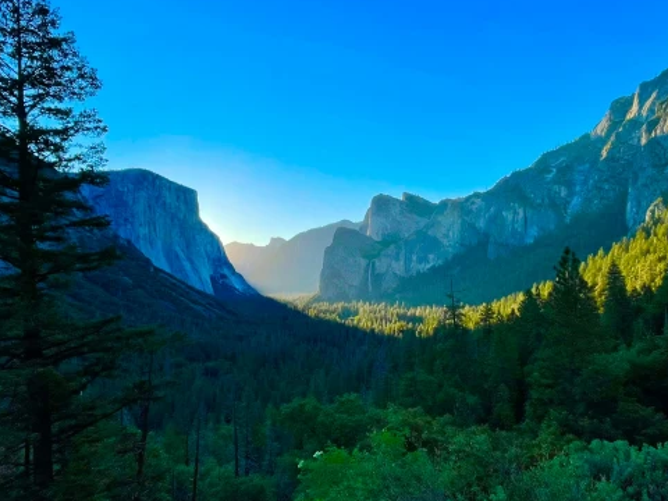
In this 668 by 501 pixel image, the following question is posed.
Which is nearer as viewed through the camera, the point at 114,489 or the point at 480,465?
the point at 480,465

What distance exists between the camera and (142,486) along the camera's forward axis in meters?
11.9

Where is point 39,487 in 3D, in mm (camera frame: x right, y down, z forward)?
(-5704, 4654, 9125)

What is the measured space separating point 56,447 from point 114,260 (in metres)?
4.22

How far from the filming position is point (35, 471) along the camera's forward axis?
9.38 meters

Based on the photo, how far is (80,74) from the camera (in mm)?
10656

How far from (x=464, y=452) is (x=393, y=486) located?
3791 millimetres

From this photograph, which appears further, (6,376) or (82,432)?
(82,432)

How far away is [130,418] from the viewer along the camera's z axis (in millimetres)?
63405

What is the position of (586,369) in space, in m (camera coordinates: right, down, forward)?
(10.83, 5.14, 19.15)

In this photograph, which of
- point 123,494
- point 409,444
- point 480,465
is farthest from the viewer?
point 409,444

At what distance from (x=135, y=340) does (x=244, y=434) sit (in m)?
51.1

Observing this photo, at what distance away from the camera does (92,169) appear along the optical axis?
10.5 meters

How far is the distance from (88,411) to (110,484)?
199 cm

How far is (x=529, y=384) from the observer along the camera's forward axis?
26.0 meters

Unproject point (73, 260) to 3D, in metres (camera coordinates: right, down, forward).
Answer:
(-5.29, 0.26, 9.80)

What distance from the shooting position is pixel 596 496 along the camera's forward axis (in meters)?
4.45

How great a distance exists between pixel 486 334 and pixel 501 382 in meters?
16.7

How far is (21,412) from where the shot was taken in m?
9.31

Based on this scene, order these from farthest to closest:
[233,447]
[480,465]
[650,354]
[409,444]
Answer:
[233,447], [650,354], [409,444], [480,465]

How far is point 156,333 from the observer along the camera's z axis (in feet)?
35.8

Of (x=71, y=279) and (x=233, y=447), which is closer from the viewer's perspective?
(x=71, y=279)

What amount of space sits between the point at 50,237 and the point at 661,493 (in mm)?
11944
